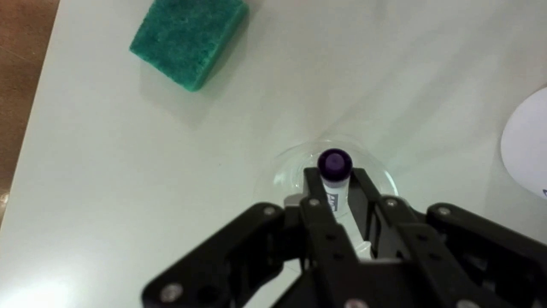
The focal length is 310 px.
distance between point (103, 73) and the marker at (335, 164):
223 millimeters
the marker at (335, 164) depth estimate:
162 millimeters
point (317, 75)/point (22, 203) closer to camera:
point (317, 75)
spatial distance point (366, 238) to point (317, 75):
148 millimeters
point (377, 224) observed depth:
128 millimeters
